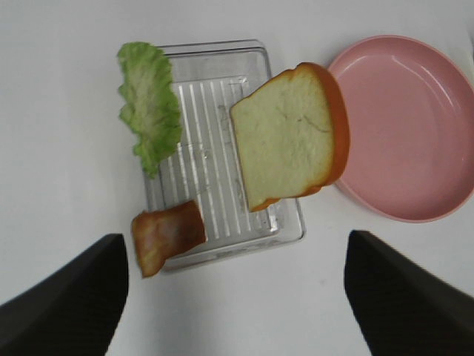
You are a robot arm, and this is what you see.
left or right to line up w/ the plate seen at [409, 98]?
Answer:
Right!
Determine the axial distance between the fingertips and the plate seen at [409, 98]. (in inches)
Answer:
Looks like 13.0 in.
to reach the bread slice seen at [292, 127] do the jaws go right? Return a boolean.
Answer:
True
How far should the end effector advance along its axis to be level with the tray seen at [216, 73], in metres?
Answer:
Roughly 0.295 m ahead of the tips.
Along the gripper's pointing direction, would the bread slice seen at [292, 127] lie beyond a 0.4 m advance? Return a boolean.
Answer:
False
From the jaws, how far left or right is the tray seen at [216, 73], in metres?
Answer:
It's 0.016 m to the left.
